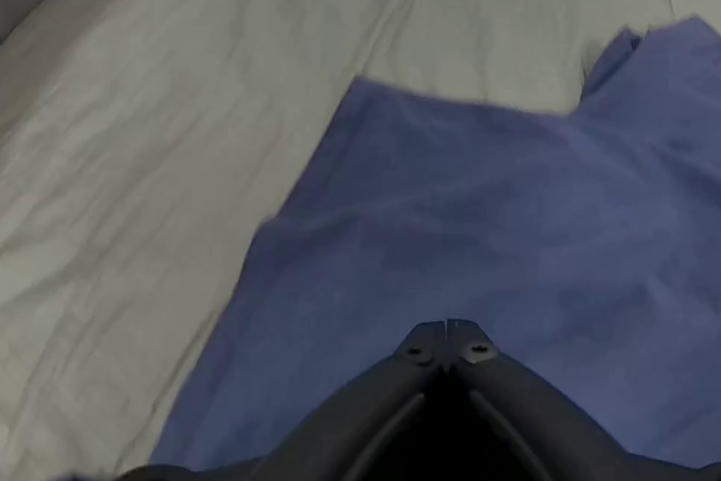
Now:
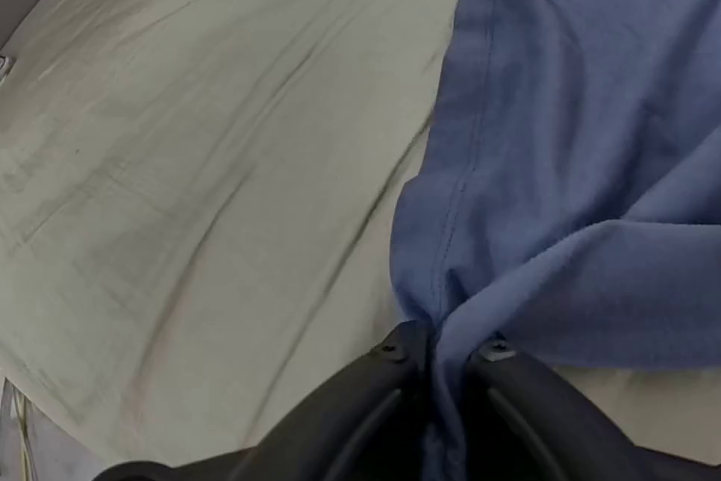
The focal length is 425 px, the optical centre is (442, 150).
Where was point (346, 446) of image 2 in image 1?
on the gripper
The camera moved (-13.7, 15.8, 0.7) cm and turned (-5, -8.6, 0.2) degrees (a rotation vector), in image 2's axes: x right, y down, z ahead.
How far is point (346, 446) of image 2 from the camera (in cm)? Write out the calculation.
In image 1: it moves with the camera, so can't triangulate
Estimated depth ≈ 6.0 cm
